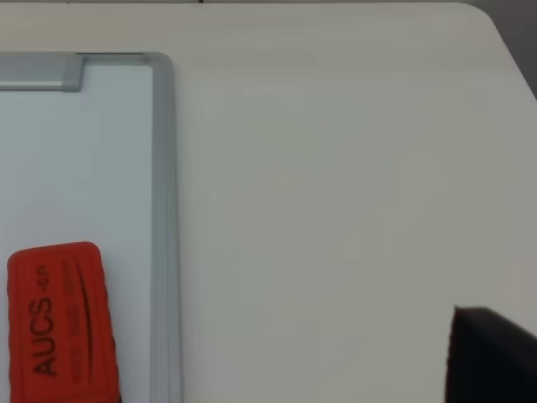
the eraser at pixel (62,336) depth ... 0.38 meters
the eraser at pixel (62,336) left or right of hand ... left
